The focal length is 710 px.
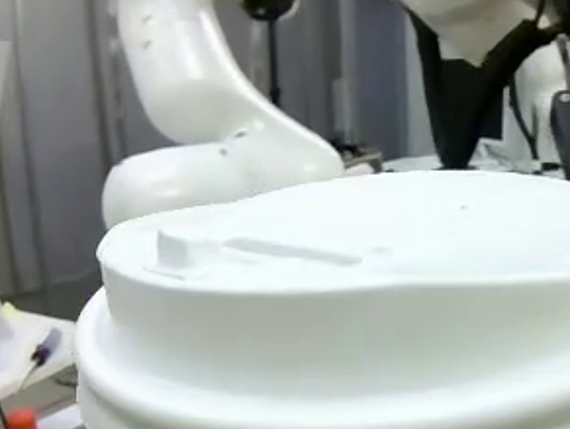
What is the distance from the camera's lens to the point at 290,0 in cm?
223.0

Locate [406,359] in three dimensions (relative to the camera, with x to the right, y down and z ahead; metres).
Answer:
(0.011, 0.014, 0.065)

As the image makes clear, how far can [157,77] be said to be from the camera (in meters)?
0.705

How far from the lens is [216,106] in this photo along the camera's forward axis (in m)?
0.690

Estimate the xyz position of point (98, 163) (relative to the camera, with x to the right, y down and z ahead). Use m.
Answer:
(-1.014, -0.291, 3.815)

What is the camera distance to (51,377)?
1.012 metres

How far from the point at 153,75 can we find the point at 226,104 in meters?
0.084

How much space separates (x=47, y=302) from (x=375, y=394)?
3739 millimetres

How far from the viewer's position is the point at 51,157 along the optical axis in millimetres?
3541

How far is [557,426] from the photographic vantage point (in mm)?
63

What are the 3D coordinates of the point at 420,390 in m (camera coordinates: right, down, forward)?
(0.013, 0.017, 0.065)

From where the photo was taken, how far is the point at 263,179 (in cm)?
68.0

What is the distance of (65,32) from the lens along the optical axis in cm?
351.5

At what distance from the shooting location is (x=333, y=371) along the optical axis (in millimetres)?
67
